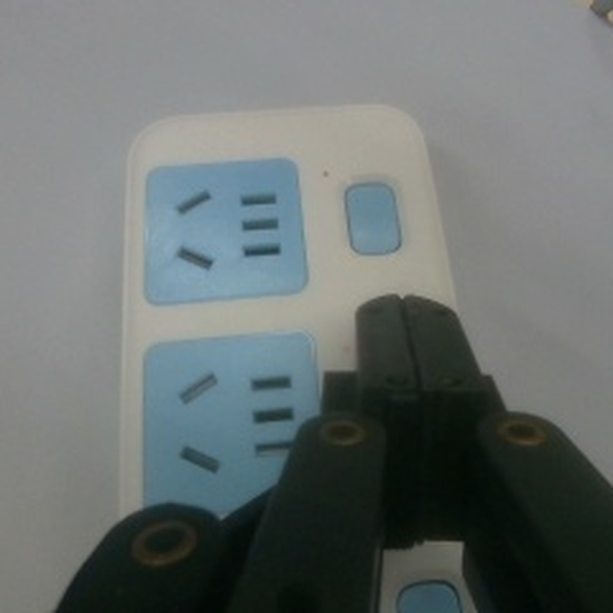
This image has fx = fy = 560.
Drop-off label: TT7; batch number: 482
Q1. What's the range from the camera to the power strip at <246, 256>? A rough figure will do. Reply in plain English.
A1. 120 mm from the camera.

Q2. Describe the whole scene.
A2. A white power strip with light blue socket panels and blue switches lies on a plain pale grey surface. A black gripper reaches in from the bottom of the view and covers part of the strip. A small bit of another object shows at the top right corner.

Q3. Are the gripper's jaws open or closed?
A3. The gripper's jaws are closed.

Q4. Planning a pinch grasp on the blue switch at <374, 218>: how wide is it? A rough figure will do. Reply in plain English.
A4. I'd estimate 11 mm.

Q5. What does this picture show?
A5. It shows a black robot gripper over a white and blue power strip on a pale grey surface.

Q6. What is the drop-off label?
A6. The drop-off label is TT7.

